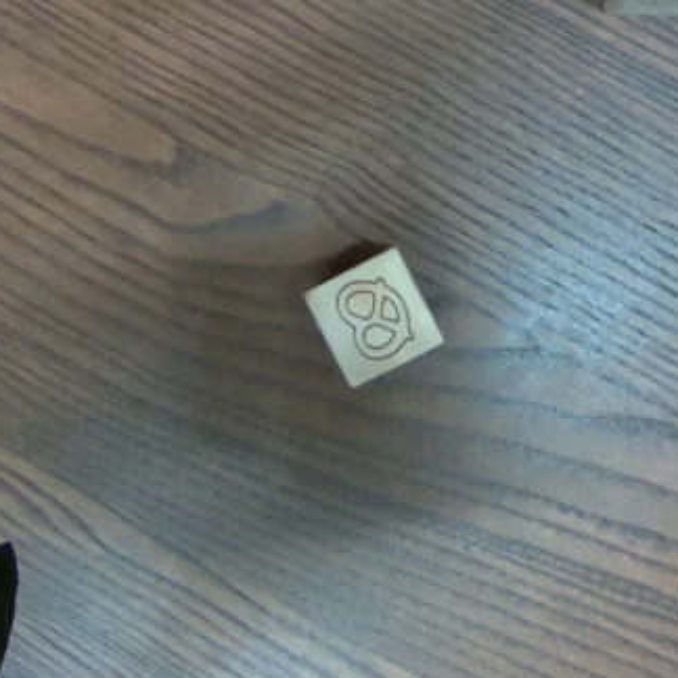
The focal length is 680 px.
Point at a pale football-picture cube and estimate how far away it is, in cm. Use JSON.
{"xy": [371, 312], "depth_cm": 19.0}
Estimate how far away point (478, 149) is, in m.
0.213
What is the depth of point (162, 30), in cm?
21.7
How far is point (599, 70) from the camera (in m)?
0.207
